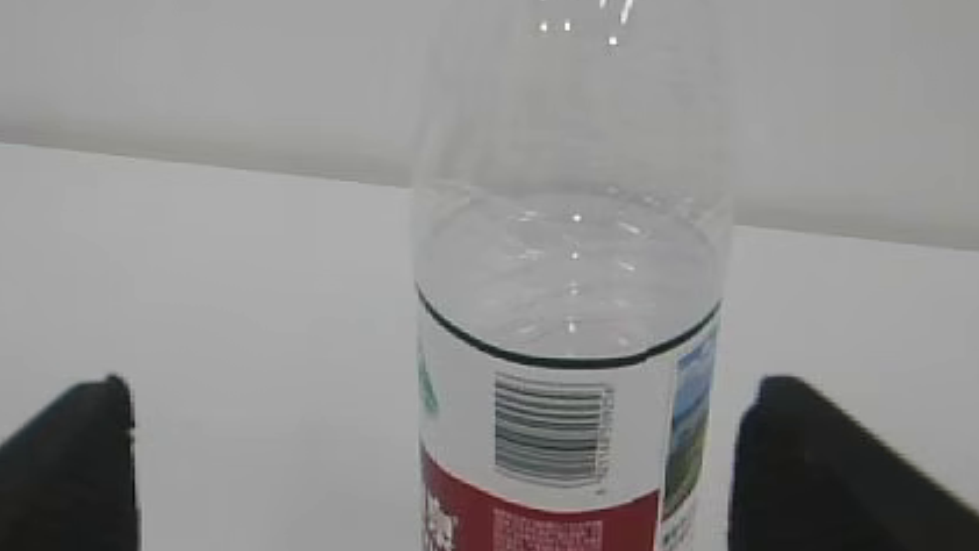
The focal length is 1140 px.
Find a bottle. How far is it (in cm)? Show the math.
Pixel: (575, 205)
Edge pixels: (415, 267), (722, 267)
Span in pixels = 722 − 415 = 307 px
Physical span ≈ 5.9 cm
Depth = focal length × physical span / span in pixels = 1140 × 5.9 / 307 = 21.9 cm
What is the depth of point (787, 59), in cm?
46.0
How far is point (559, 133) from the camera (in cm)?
19.8
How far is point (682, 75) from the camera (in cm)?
47.3
